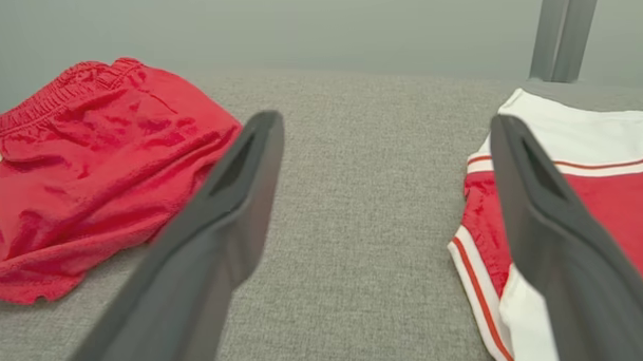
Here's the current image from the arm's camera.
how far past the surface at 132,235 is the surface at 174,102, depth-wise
3.1 inches
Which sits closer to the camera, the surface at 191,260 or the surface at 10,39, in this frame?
the surface at 191,260
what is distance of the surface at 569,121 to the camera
15.2 inches
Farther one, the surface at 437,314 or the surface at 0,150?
the surface at 0,150
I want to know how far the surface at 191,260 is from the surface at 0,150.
14.3 inches
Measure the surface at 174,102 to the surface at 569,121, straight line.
11.7 inches
